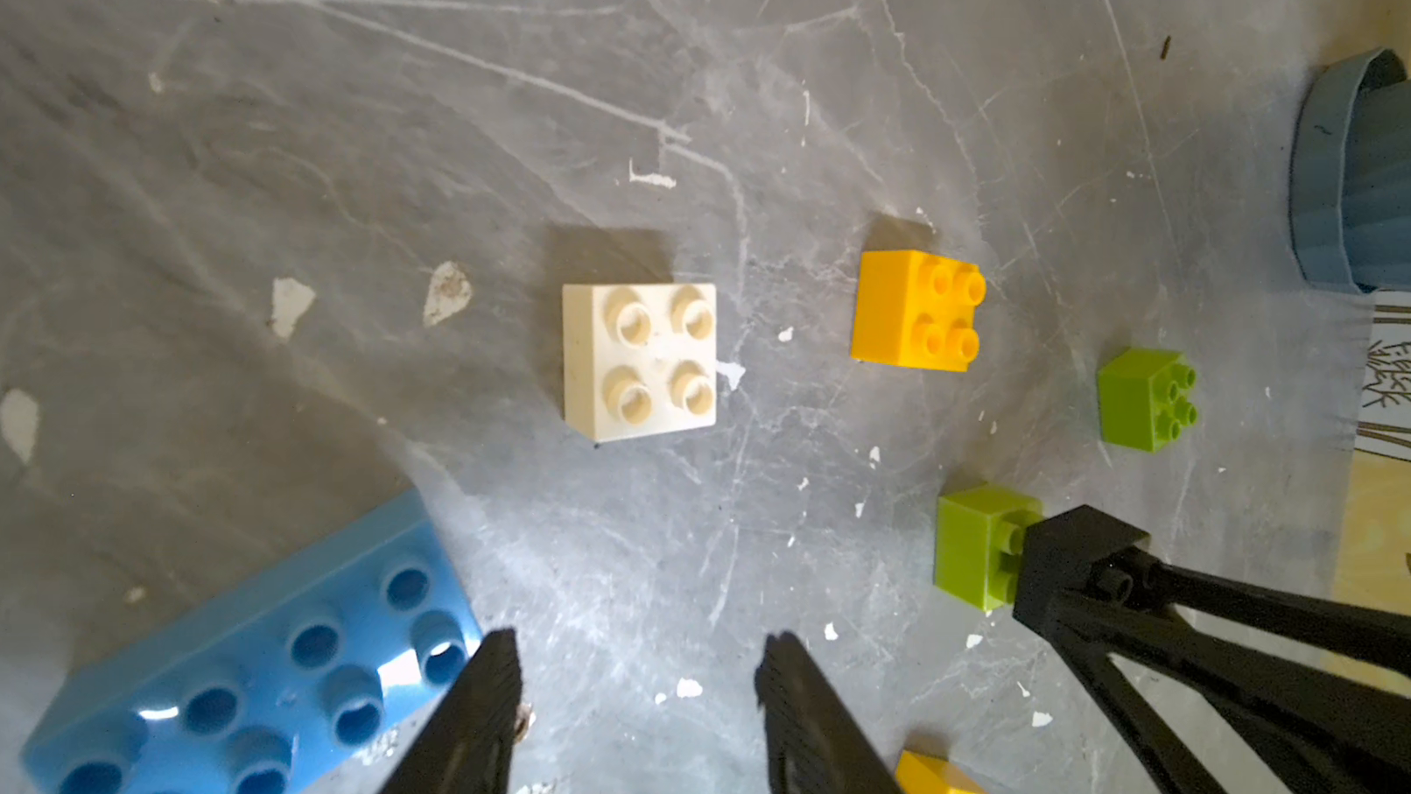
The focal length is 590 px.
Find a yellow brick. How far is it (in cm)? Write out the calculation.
Location: (917, 312)
Endpoints: (857, 303), (974, 316)
Apparent size = sqrt((974 - 857)**2 + (316 - 303)**2) = 118 px
Actual size ~ 3.5 cm
Depth = focal length * actual size / apparent size = 590 * 3.5 / 118 = 17.5 cm
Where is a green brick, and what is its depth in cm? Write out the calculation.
Location: (1145, 399)
Endpoints: (1145, 349), (1150, 452)
Apparent size = sqrt((1150 - 1145)**2 + (452 - 349)**2) = 103 px
Actual size ~ 4.2 cm
Depth = focal length * actual size / apparent size = 590 * 4.2 / 103 = 24.1 cm
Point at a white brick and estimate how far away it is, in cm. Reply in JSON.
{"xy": [642, 360], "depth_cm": 12.8}
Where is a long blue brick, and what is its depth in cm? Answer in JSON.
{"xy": [252, 697], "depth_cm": 9.9}
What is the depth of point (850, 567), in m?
0.191
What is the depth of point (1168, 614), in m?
0.173
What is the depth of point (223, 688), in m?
0.098
